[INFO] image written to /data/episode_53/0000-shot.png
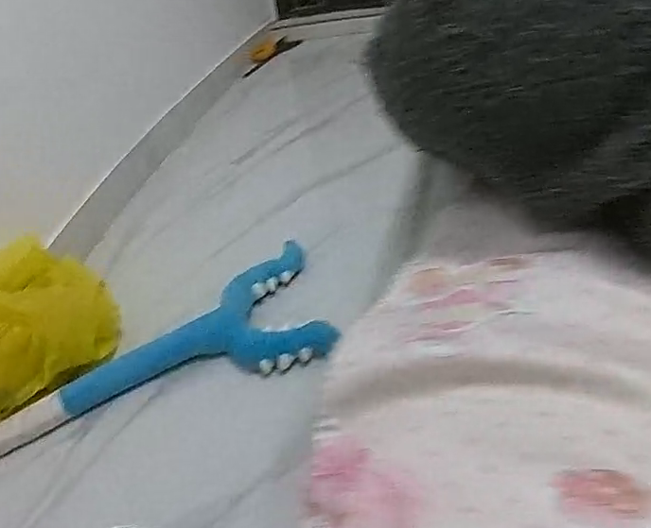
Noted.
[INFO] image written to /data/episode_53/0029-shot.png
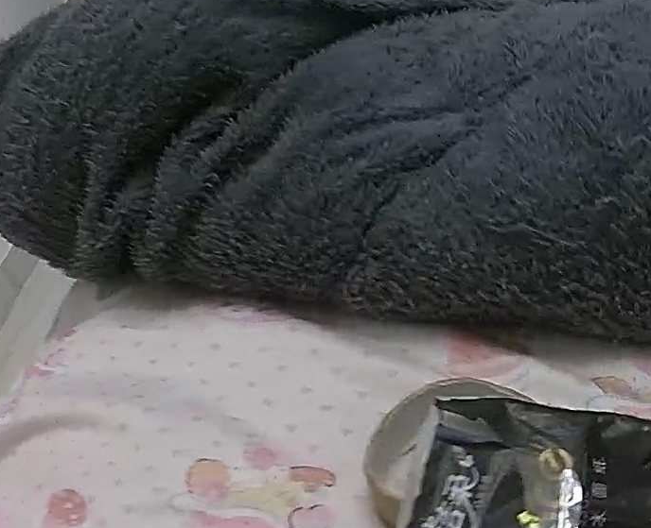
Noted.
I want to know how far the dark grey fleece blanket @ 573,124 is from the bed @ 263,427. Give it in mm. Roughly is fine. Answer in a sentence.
A straight line from the dark grey fleece blanket @ 573,124 to the bed @ 263,427 would be 143 mm long.
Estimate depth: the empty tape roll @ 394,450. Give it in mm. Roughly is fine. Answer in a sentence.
Relative to the camera, the empty tape roll @ 394,450 sits at a depth of 149 mm.
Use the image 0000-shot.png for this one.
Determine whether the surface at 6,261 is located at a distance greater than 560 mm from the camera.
yes
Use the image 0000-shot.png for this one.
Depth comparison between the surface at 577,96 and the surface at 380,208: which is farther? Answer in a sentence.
Of the surface at 577,96 and the surface at 380,208, the more remote from the camera is the surface at 380,208.
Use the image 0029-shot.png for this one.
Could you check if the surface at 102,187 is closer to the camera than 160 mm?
no
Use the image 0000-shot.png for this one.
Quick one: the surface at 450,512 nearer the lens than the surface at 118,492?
yes
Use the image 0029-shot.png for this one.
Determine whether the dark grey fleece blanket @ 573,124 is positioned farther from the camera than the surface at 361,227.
no
